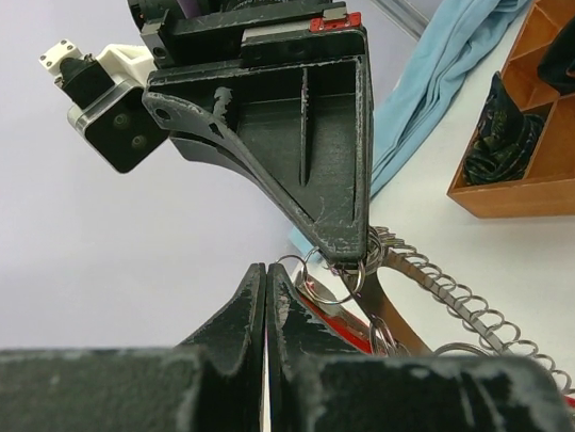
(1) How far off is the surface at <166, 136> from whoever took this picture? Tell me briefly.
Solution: Approximately 244 millimetres.
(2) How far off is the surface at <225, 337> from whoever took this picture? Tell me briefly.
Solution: Approximately 83 millimetres.
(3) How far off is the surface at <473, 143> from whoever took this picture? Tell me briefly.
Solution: Approximately 398 millimetres.
